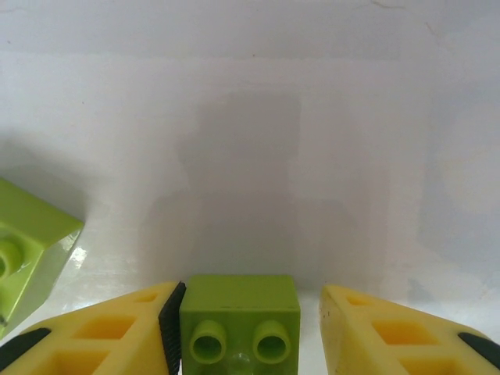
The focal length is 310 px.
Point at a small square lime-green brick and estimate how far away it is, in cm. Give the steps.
Location: (241, 312)
Opposite edges: (180, 325), (299, 325)
Apparent span = 299 − 180 = 119 px
Physical span ≈ 3.1 cm
Depth = focal length × physical span ÷ apparent span = 310 × 3.1 ÷ 119 = 8.1 cm
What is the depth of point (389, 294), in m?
0.101
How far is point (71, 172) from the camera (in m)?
0.092
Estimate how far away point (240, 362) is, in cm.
8.1
